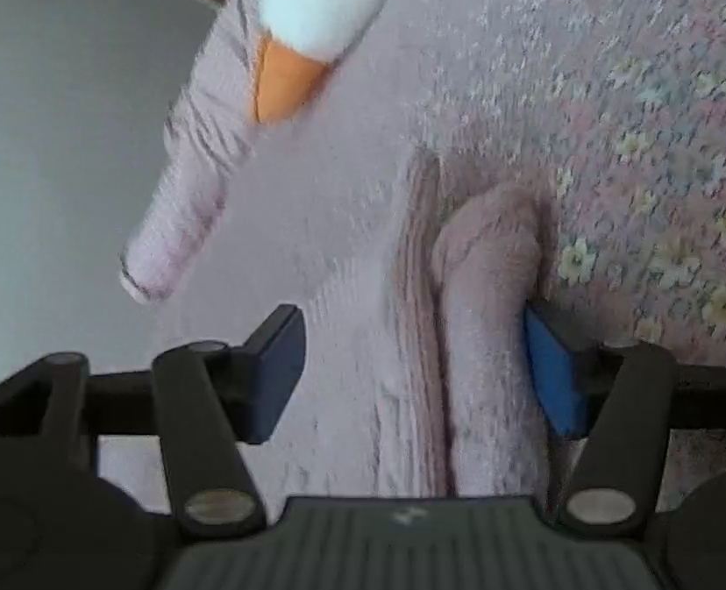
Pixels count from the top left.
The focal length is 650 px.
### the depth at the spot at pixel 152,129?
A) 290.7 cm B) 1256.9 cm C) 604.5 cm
A)

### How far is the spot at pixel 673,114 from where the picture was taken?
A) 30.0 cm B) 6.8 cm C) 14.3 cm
C)

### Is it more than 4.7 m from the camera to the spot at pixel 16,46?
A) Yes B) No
B)

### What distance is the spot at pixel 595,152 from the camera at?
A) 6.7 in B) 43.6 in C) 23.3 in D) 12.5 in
A)

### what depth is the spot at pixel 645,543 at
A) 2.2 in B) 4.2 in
A)

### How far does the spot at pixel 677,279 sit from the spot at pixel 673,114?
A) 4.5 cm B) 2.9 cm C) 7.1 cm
A)

